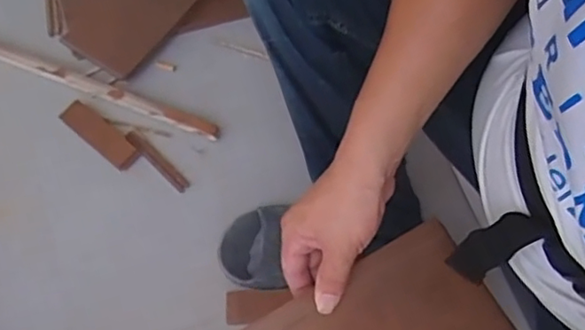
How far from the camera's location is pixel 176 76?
3.106ft

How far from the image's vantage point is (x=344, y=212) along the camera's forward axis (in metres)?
0.47

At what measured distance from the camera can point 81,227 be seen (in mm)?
844

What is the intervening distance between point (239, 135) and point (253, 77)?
106 mm

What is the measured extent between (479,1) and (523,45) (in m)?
0.06

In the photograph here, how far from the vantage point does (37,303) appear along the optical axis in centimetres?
80.0

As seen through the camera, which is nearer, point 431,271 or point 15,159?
point 431,271

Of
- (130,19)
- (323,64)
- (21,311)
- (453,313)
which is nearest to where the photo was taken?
(453,313)

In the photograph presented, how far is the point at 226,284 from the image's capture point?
0.82 m

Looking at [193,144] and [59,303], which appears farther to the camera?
[193,144]

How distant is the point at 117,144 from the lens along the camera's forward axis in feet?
2.91

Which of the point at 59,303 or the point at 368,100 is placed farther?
the point at 59,303

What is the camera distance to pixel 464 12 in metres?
0.45

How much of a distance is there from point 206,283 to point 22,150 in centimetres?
33.7

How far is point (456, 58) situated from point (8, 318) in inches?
25.73

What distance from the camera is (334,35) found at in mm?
552

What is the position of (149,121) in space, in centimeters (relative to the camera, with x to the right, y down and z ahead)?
(-21.6, -6.5, 90.6)

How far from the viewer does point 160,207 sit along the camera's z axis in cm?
86.7

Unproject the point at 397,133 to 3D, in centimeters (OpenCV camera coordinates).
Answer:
(8.2, -2.5, 47.1)

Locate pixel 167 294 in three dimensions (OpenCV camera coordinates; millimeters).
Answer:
(-170, 176, 820)

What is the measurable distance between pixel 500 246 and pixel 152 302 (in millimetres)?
531

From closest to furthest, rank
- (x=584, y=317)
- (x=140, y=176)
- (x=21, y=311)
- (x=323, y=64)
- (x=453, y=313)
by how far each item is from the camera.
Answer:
(x=584, y=317) < (x=453, y=313) < (x=323, y=64) < (x=21, y=311) < (x=140, y=176)

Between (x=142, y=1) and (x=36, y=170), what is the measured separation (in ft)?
1.18
